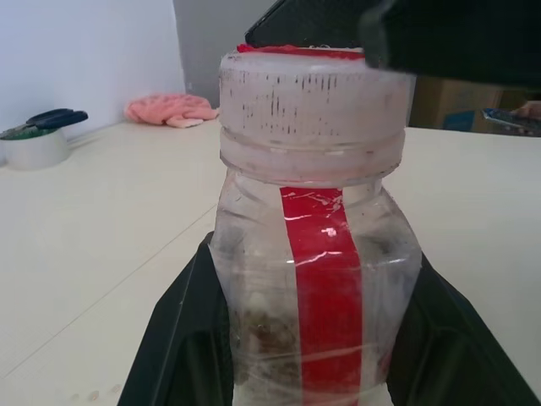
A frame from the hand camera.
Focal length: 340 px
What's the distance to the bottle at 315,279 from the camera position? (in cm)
5.8 centimeters

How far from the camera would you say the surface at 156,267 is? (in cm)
28.5 centimeters

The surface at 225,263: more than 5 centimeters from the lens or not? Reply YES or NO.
YES

